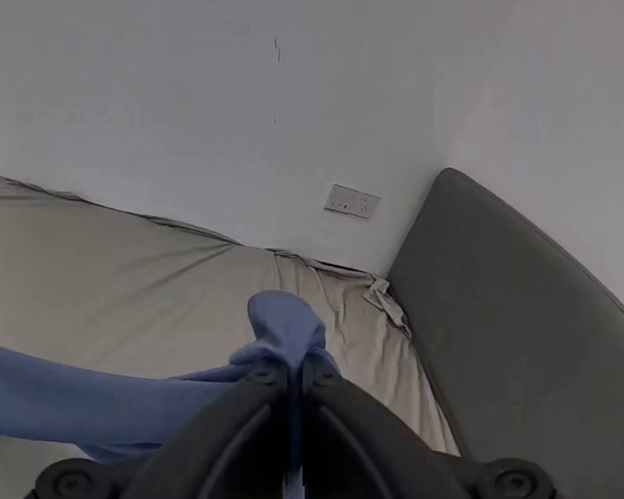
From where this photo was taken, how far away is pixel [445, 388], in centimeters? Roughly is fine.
80 centimeters.
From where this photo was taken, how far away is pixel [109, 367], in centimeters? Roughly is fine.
51 centimeters.
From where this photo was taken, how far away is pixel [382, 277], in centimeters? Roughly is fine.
116 centimeters.
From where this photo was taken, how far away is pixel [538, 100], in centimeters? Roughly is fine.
80 centimeters.
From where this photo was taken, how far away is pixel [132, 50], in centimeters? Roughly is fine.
69 centimeters.
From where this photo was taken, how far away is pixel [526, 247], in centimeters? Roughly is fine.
67 centimeters.
